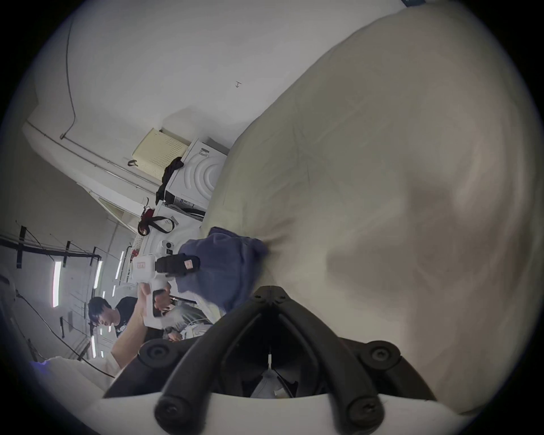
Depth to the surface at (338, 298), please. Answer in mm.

136 mm.

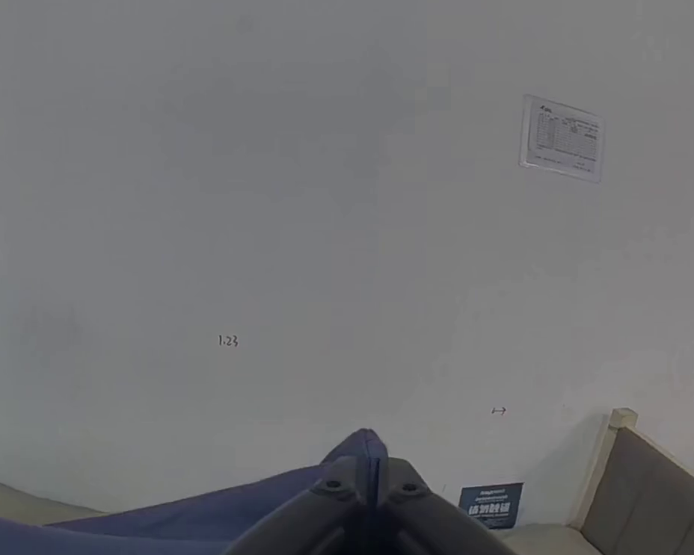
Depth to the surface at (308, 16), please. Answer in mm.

744 mm.

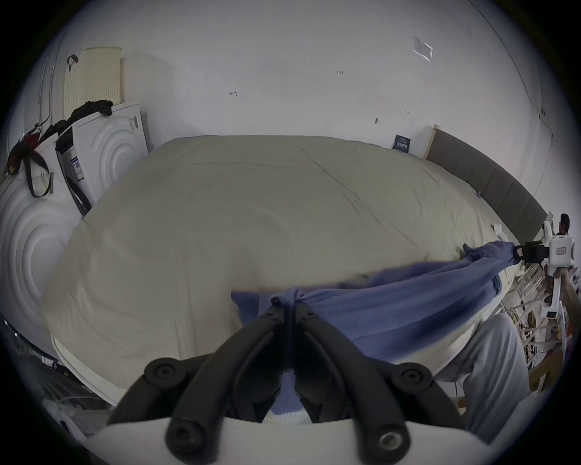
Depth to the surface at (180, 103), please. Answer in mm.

717 mm.

